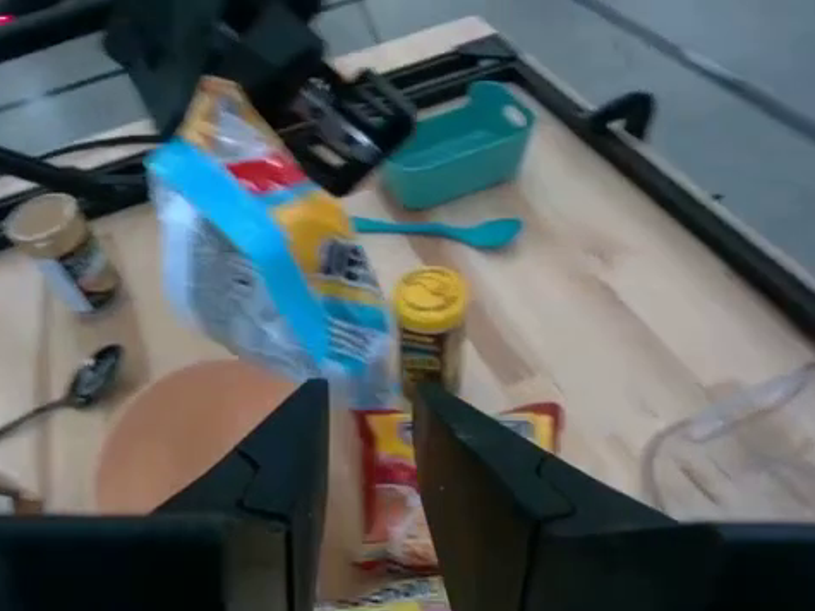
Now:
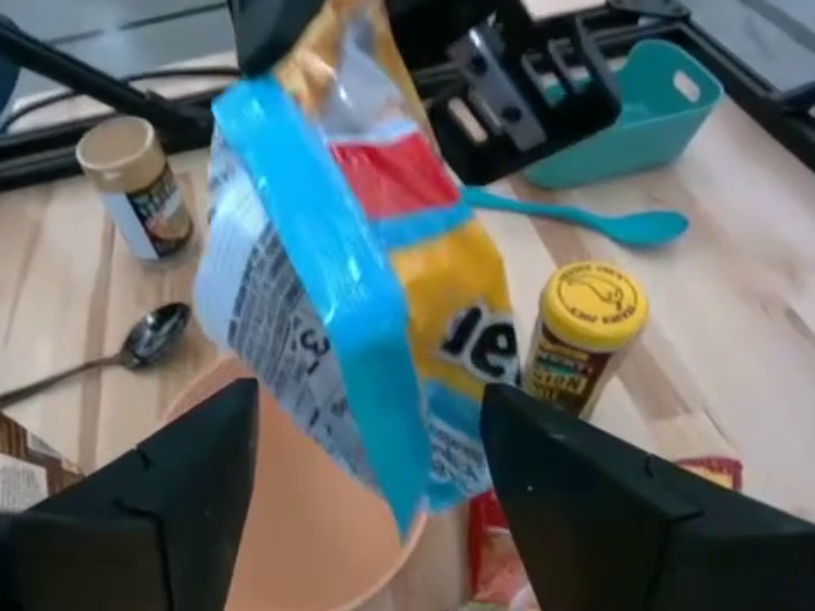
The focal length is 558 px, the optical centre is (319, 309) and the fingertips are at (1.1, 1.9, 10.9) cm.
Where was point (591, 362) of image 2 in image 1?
[436, 344]
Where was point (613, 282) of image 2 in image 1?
[440, 279]
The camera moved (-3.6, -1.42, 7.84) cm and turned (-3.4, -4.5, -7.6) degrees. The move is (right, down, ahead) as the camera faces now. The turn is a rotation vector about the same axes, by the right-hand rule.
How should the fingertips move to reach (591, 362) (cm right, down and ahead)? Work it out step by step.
In image 1: (436, 344)
Lens distortion: small
Corrected for the turn = (436, 344) rotated by (3.4, 4.5, 7.6) degrees = (479, 330)
Shift in x = 479 − 591 = -112 px
Pixels from centre = 479 − 319 = 160 px
Depth = (focal length × move right − pixels from centre × move ahead) / shift = (558 × (-3.6) − 160 × 7.84) / (-112) = (-2008.8 − 1254.4) / (-112) = -3263.2 / (-112) = 29.1 cm
Right of the camera = (x − centre x) × depth / focal length = (591 − 319) × 29.1 / 558 = 14.2 cm
Down from the camera = (y − centre y) × depth / focal length = (362 − 309) × 29.1 / 558 = 2.8 cm
Offset = (right, down, depth) − fingertips = (14.2, 2.8, 29.1) − (1.1, 1.9, 10.9) = (13.1, 0.9, 18.2) cm
Between the fingers? no
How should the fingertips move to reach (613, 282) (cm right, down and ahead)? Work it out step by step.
In image 1: (440, 279)
Lens distortion: small
Corrected for the turn = (440, 279) rotated by (3.4, 4.5, 7.6) degrees = (493, 264)
Shift in x = 493 − 613 = -120 px
Pixels from centre = 493 − 319 = 174 px
Depth = (focal length × move right − pixels from centre × move ahead) / shift = (558 × (-3.6) − 174 × 7.84) / (-120) = (-2008.8 − 1364.16) / (-120) = -3372.96 / (-120) = 28.1 cm
Right of the camera = (x − centre x) × depth / focal length = (613 − 319) × 28.1 / 558 = 14.8 cm
Down from the camera = (y − centre y) × depth / focal length = (282 − 309) × 28.1 / 558 = -1.4 cm
Offset = (right, down, depth) − fingertips = (14.8, -1.4, 28.1) − (1.1, 1.9, 10.9) = (13.7, -3.3, 17.2) cm
Between the fingers? no
